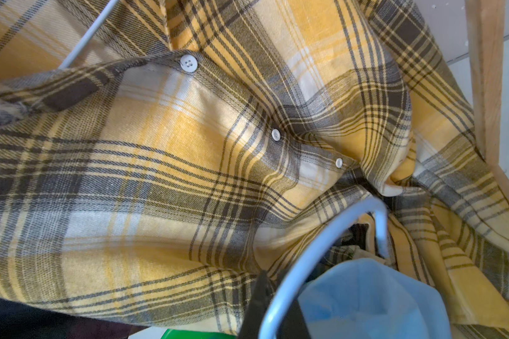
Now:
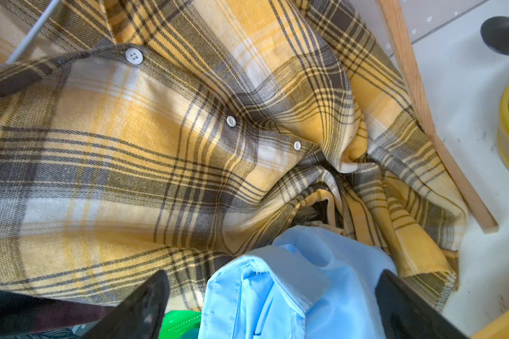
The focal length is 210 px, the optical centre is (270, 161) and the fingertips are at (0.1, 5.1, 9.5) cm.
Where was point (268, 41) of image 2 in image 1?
[327, 52]
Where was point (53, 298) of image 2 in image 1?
[90, 317]
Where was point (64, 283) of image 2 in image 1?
[103, 303]
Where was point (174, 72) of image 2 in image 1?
[226, 82]
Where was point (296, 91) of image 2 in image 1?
[347, 106]
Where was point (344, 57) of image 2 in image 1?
[402, 72]
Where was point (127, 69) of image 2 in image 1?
[179, 77]
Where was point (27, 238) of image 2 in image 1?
[69, 254]
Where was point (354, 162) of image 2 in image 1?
[397, 185]
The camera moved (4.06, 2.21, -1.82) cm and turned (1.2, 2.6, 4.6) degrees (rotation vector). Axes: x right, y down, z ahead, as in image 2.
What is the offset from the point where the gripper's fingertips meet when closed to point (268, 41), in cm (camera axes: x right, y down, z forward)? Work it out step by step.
Match in image 1: (327, 52)
Lens distortion: small
Corrected for the turn = (327, 52) rotated by (-1.2, -2.6, -4.6) degrees = (308, 55)
Disparity in x = 308 − 268 = 40 px
Pixels from centre = 308 − 270 = 38 px
Depth = (focal length × move right − pixels from centre × move ahead) ÷ disparity = (210 × 4.06 − 38 × (-1.82)) ÷ 40 = (852.6 − (-69.16)) ÷ 40 = 921.76 ÷ 40 = 23.0 cm
Right of the camera ≈ -0.2 cm
Down from the camera ≈ -12.2 cm
From the fingertips = (right, down, depth) − fingertips = (-0.2, -12.2, 23.0) − (0.1, 5.1, 9.5) = (-0.3, -17.3, 13.5) cm
Would the fingertips close on that exact spot? no
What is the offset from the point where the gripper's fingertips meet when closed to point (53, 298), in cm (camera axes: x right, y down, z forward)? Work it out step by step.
Match in image 1: (90, 317)
Lens distortion: small
Corrected for the turn = (90, 317) rotated by (-1.2, -2.6, -4.6) degrees = (84, 346)
Disparity in y = 346 − 298 = 48 px
Pixels from centre = 346 − 161 = 185 px
Depth = (focal length × move down − pixels from centre × move ahead) ÷ disparity = (210 × 2.21 − 185 × (-1.82)) ÷ 48 = (464.1 − (-336.7)) ÷ 48 = 800.8 ÷ 48 = 16.7 cm
Right of the camera ≈ -17.3 cm
Down from the camera ≈ 10.3 cm
From the fingertips = (right, down, depth) − fingertips = (-17.3, 10.3, 16.7) − (0.1, 5.1, 9.5) = (-17.4, 5.2, 7.2) cm
Would the fingertips close on that exact spot? no
